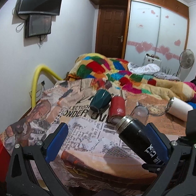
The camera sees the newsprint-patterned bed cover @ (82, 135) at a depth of 29cm.
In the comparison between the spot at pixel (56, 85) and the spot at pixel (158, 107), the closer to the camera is the spot at pixel (158, 107).
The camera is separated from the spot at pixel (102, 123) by 33cm.
